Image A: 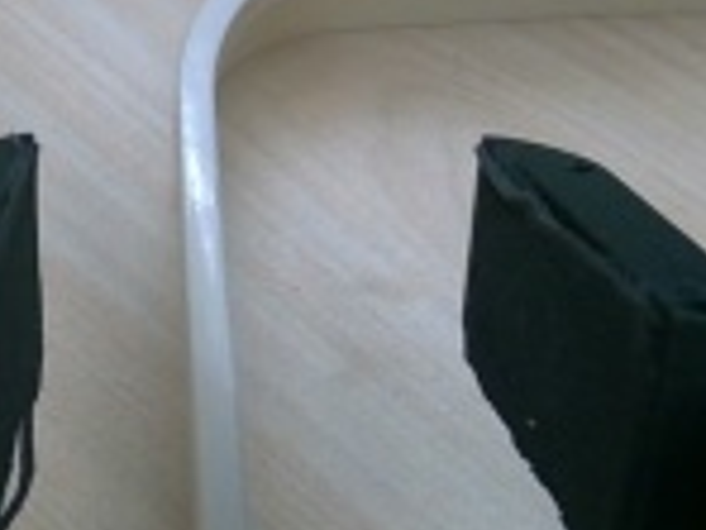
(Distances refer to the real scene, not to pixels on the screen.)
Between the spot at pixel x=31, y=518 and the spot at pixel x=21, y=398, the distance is 76 millimetres.
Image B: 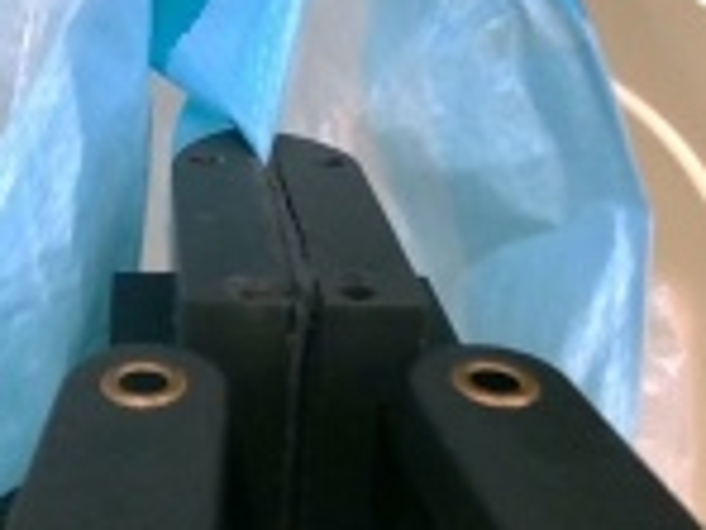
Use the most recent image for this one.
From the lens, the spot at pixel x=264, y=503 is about 85 millimetres away.
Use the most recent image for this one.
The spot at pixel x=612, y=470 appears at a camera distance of 68 millimetres.
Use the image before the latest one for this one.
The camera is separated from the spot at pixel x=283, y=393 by 172 millimetres.
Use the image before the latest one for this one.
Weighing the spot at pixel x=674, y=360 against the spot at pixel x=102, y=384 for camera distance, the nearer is the spot at pixel x=674, y=360.
